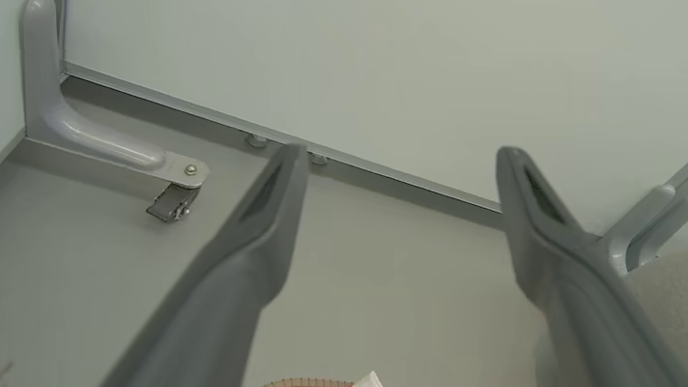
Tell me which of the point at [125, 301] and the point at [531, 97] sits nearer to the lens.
Of the point at [125, 301] and the point at [531, 97], the shallower in depth is the point at [125, 301].
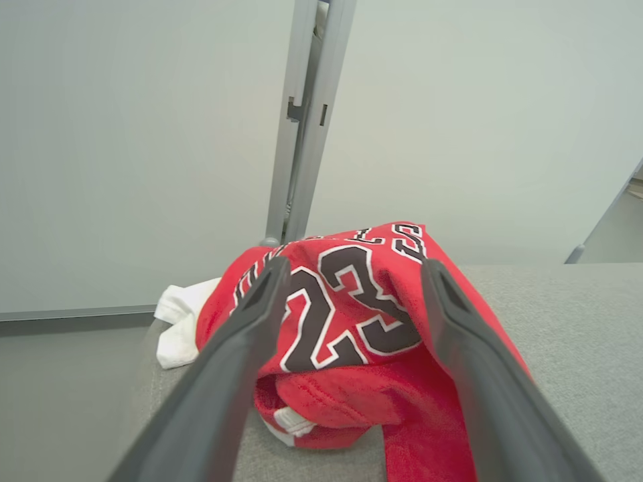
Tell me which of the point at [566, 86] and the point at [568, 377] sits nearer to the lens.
Of the point at [566, 86] and the point at [568, 377], the shallower in depth is the point at [568, 377].
